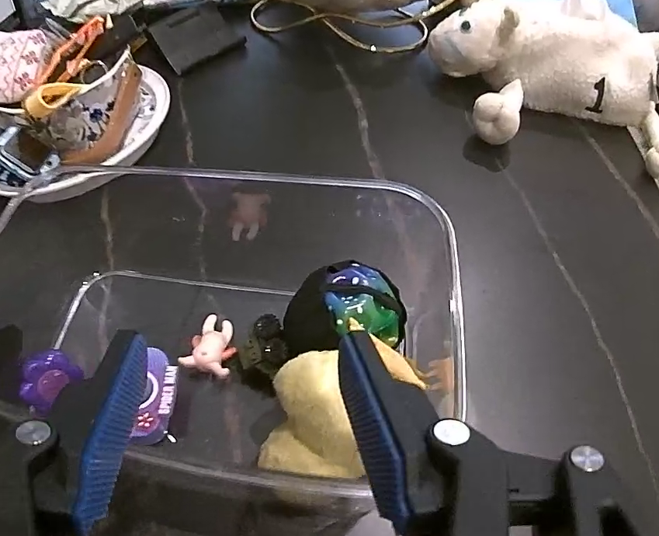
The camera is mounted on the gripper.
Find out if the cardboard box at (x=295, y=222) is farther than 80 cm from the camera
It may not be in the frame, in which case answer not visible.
not visible
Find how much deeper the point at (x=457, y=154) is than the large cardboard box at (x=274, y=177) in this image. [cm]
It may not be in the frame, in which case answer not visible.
not visible
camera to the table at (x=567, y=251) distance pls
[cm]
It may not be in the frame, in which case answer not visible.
Roughly 33.5 cm.
